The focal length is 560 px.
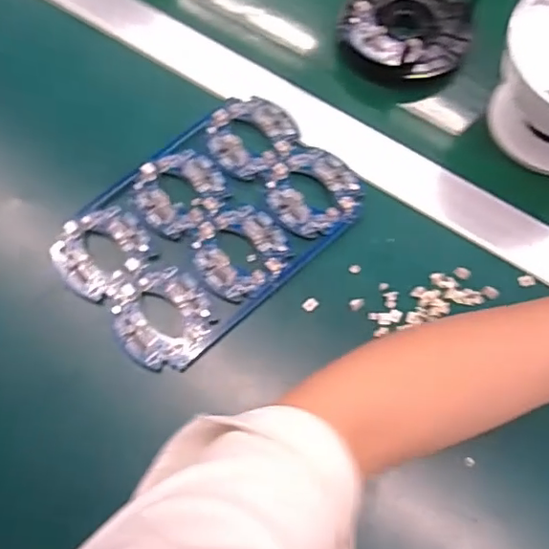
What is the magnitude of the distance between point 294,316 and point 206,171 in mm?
126

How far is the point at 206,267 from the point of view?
0.38 metres

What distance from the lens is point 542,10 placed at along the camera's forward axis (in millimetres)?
395

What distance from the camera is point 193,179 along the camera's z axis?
0.41 m

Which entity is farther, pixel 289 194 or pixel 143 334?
pixel 289 194

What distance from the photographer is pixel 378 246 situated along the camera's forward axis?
39.4 cm

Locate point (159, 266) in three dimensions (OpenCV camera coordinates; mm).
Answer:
(-80, -4, 376)

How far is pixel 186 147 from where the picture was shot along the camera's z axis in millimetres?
419

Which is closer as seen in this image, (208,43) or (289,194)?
(289,194)

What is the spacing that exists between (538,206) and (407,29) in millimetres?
175

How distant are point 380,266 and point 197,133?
16.8 centimetres

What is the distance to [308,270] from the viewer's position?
0.38m

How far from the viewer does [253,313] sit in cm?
37.0

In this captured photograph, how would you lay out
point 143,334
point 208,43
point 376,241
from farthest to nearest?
1. point 208,43
2. point 376,241
3. point 143,334

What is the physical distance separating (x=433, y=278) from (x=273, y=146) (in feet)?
0.49

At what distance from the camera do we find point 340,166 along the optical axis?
41.3 cm

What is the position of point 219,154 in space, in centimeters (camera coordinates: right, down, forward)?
(-4.2, -8.7, 41.5)

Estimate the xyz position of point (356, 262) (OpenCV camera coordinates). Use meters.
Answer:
(0.054, -0.006, 0.388)

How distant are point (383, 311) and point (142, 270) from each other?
0.538 ft

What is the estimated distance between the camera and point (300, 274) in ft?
1.25

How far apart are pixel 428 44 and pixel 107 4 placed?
272 mm

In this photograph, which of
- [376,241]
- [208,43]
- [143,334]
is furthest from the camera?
[208,43]
